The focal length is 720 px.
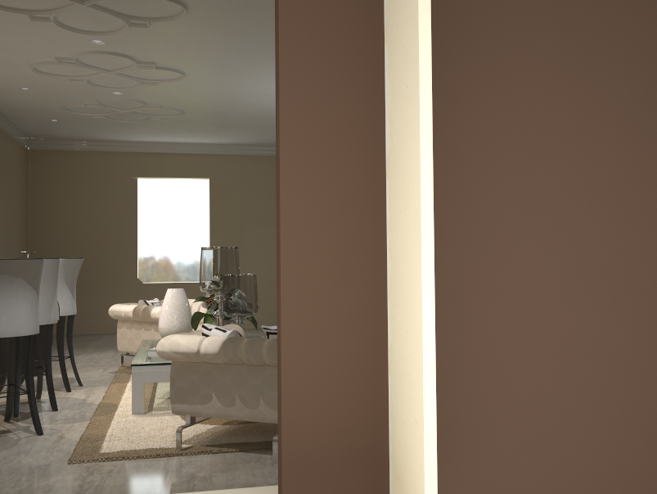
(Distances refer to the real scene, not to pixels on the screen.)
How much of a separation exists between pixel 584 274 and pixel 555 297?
0.06m

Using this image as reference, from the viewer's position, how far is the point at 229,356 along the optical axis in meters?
3.43

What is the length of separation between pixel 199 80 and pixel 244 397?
3308 millimetres

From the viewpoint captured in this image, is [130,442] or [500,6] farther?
[130,442]

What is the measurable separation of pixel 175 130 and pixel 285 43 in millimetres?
7668

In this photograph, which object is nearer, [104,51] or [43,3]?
[43,3]

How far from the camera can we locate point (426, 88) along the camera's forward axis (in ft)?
2.61

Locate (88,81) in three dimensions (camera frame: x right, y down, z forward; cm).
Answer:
(-196, -135, 597)

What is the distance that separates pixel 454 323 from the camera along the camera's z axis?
37.3 inches

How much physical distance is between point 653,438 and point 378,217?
501mm

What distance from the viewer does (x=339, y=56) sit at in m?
0.92

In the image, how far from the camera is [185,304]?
541 cm

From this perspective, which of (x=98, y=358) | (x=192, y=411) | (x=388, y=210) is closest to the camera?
(x=388, y=210)

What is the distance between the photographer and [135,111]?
722 cm

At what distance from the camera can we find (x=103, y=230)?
9.11 metres

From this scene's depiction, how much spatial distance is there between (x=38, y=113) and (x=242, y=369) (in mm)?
4978

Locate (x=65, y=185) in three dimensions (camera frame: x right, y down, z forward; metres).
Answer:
(-3.23, -0.76, 9.03)

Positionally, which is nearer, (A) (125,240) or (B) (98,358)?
(B) (98,358)

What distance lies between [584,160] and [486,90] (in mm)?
170

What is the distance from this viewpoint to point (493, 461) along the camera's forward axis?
955 mm

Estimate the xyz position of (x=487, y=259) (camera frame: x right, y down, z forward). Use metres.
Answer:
(0.21, 0.02, 0.96)

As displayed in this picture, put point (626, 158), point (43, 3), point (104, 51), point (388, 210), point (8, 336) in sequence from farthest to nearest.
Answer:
point (104, 51)
point (43, 3)
point (8, 336)
point (626, 158)
point (388, 210)

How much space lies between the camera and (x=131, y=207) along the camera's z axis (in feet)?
30.1
